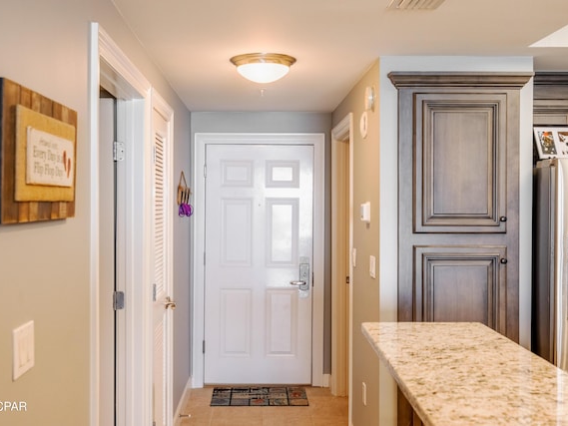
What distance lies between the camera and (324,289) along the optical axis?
4.55 meters

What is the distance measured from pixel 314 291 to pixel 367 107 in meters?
1.98

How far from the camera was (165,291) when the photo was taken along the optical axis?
3349mm

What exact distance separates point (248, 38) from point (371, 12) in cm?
61

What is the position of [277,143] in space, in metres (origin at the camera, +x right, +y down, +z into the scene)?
(-0.06, -0.57, 4.52)

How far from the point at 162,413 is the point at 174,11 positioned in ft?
7.47

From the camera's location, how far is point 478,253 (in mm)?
2853

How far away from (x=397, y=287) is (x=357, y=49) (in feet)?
3.93

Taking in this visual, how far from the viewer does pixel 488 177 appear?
2.85 m

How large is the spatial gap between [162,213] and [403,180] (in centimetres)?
141

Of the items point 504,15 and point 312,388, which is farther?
point 312,388

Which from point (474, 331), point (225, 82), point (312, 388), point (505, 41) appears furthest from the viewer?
point (312, 388)

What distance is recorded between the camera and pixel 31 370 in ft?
4.36

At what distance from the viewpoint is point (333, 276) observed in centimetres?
450

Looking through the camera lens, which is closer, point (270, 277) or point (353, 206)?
point (353, 206)

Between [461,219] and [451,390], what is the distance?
5.43 feet

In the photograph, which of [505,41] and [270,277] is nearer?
[505,41]

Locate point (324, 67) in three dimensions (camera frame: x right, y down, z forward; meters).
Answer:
(0.22, -0.79, 3.02)

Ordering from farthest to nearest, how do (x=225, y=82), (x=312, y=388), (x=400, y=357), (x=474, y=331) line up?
(x=312, y=388), (x=225, y=82), (x=474, y=331), (x=400, y=357)

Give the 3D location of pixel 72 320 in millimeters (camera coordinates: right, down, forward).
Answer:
(-625, 319, 1625)

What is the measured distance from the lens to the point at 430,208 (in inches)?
111

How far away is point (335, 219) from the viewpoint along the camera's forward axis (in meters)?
4.48

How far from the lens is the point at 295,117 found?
4522 millimetres
